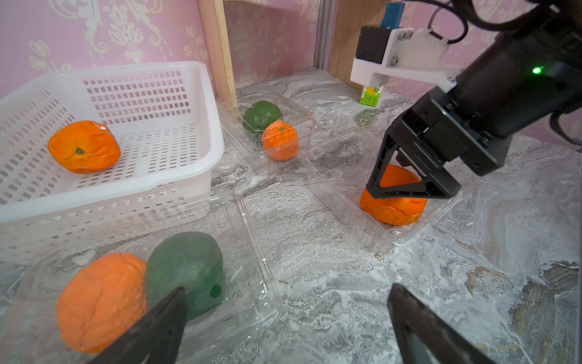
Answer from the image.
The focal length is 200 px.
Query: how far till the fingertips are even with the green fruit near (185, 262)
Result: 5.3 centimetres
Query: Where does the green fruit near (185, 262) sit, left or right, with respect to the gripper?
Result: Left
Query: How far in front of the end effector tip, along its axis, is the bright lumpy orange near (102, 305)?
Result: 3.1 centimetres
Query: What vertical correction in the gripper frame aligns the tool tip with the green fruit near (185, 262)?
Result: 3.9 centimetres down
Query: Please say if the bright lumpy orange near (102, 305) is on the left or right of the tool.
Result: Left
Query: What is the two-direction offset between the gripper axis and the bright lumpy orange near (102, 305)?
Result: 13.5 centimetres left and 5.5 centimetres down
